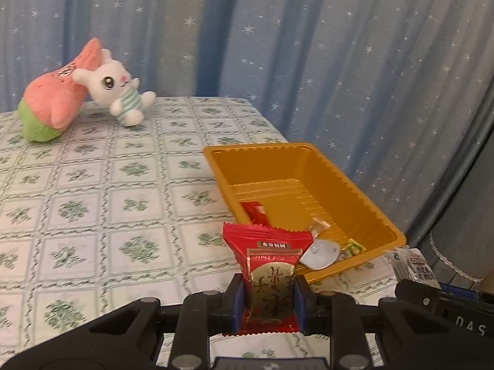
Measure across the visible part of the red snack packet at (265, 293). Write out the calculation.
Real size ≈ 5.6 cm
Opposite edges: (264, 331), (268, 226)
Size in pixels = √((268 - 264)² + (331 - 226)²) = 105 px
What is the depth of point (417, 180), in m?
1.153
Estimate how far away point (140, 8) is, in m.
0.605
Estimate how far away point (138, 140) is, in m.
0.514
